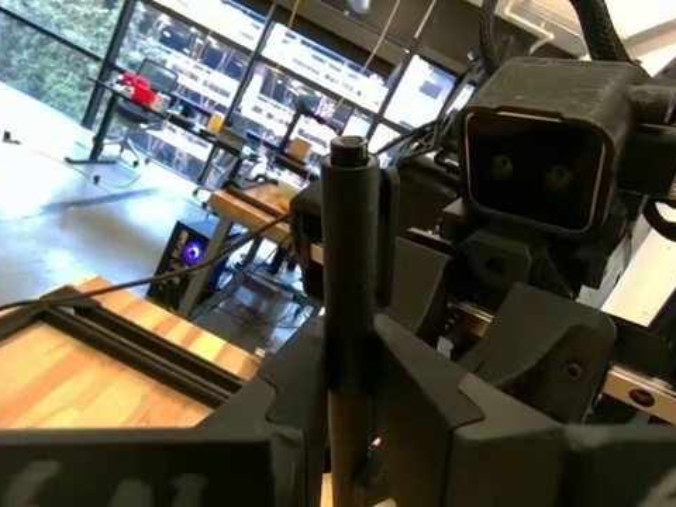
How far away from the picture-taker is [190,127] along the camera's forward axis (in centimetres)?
354.9

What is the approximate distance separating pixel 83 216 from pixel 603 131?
10.743 ft

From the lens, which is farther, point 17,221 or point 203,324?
point 17,221

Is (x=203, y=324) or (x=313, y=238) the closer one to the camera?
(x=313, y=238)

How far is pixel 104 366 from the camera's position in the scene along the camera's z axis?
0.57 m

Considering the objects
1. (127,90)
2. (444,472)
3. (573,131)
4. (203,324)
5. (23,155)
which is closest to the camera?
(444,472)

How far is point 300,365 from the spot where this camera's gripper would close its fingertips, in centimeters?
3.3

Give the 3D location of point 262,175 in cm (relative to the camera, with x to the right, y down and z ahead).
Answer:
(-56.5, -57.8, 335.9)

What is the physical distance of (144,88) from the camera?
3541 millimetres

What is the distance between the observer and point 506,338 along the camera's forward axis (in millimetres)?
136

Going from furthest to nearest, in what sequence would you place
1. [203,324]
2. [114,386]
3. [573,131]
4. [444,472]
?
[203,324] > [114,386] > [573,131] > [444,472]

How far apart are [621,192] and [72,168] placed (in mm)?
4136

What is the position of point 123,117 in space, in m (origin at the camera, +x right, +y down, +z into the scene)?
(-1.860, -1.176, 3.811)

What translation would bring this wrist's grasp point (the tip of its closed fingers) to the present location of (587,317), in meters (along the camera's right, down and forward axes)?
(0.067, -0.002, 0.021)

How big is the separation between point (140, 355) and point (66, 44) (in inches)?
172.48

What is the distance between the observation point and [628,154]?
0.14 metres

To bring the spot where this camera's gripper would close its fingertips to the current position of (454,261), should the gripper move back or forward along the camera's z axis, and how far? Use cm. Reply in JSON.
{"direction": "forward", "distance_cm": 5.6}

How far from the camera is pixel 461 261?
0.561 feet

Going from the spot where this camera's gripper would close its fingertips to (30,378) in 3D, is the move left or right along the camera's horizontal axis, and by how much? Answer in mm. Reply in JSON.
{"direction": "left", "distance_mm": 354}

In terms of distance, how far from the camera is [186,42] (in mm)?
3762

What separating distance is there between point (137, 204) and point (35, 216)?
39.10 inches

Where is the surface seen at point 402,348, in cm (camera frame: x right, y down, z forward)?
(1.2, 1.8, 8.7)

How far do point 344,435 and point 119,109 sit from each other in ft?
14.09

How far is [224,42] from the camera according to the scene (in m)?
3.74

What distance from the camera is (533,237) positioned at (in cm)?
16.4
